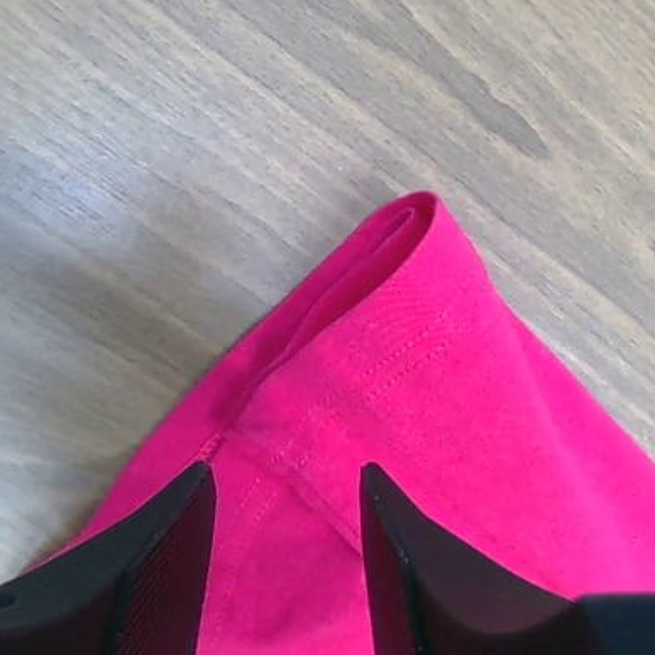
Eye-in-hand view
Which way should the end effector shift to line up with the pink cloth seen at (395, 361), left or right?
right
By how much should the gripper move forward to bring its tips level with the pink cloth?
around 1.8in
